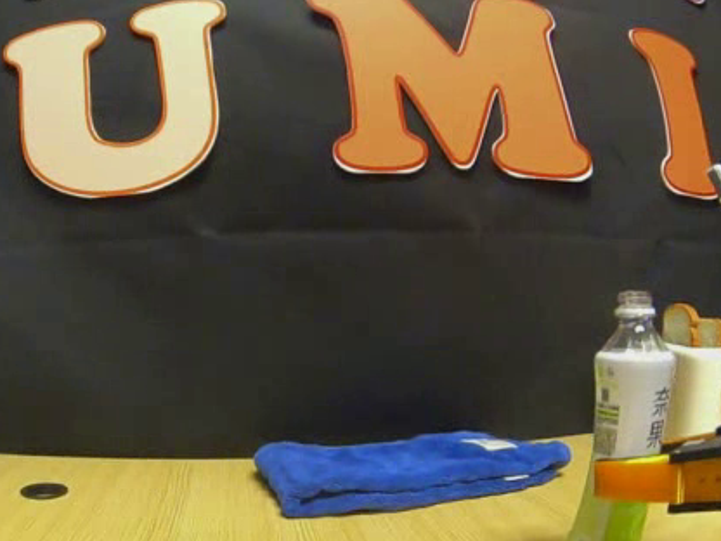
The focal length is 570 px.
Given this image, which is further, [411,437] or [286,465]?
[411,437]

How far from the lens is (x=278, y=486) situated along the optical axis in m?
0.560

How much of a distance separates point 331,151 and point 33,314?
47.9 cm

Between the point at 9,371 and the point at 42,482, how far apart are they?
20.1 centimetres

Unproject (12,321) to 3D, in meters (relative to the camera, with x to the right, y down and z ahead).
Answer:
(-0.466, 0.074, 0.640)

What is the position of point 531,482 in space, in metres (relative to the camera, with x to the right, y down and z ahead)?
(0.232, 0.262, 0.613)

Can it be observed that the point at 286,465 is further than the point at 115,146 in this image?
No

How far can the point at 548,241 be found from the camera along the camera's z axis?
2.487 feet

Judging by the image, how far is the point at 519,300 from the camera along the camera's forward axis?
2.491 ft

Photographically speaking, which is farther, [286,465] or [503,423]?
[503,423]

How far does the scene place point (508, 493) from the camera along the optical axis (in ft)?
1.975

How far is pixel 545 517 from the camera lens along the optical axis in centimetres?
52.4

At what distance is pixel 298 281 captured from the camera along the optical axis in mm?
714

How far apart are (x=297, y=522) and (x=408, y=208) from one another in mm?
451

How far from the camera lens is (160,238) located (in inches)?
27.11

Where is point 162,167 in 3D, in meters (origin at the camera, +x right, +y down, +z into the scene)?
(-0.254, -0.161, 0.700)

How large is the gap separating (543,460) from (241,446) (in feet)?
1.321

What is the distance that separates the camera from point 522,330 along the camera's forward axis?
761 mm

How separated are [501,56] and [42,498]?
912 mm

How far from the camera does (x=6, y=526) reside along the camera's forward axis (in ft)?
1.313

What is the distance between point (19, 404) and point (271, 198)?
479 millimetres
